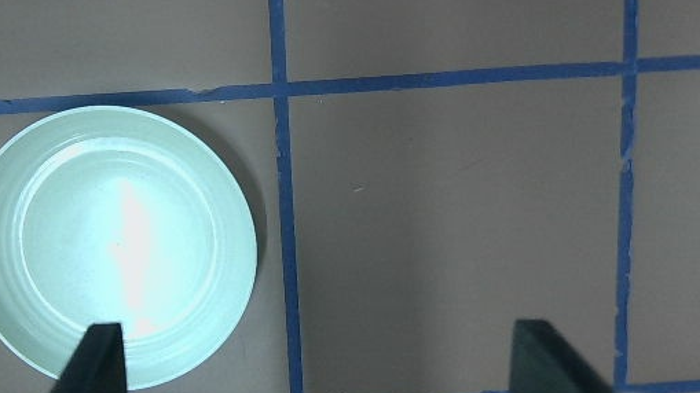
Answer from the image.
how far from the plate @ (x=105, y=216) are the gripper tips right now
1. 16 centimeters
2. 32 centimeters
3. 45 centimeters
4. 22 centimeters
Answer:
2
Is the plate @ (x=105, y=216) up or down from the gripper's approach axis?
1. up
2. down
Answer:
2
